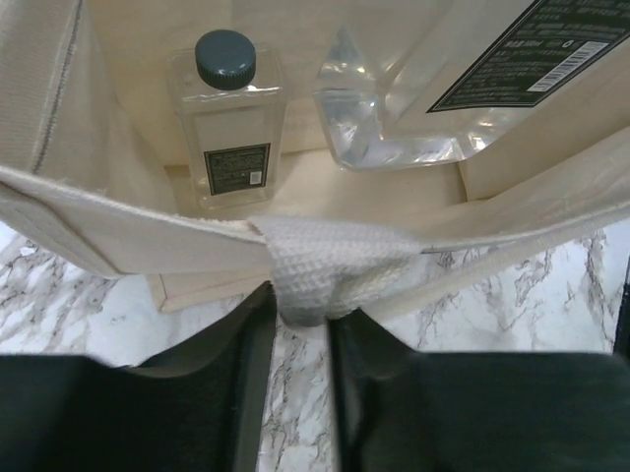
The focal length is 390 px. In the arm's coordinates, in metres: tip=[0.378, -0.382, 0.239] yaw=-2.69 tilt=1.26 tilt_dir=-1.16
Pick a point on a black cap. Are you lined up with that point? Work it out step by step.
Black cap: at (223, 53)
Where the gripper would land if lowered straight down: (299, 289)
Error right in the image ~ -0.045 m
Error up in the image ~ 0.148 m
Image right, in the arm's axes = (cos(yaw), sin(yaw)) = (cos(-2.69), sin(-2.69)) = (-0.900, -0.436)
Image up, in the arm's axes = (-sin(yaw), cos(yaw)) = (0.436, -0.900)
Move = error right * image right + error up * image up = -0.045 * (-0.900, -0.436) + 0.148 * (0.436, -0.900) = (0.105, -0.114) m
New position = tip + move = (0.378, -0.382) + (0.105, -0.114) = (0.483, -0.496) m
Distance to move = sqrt(0.105**2 + (-0.114)**2) = 0.155 m
Lined up (within 0.02 m)? 0.155 >= 0.02, so no
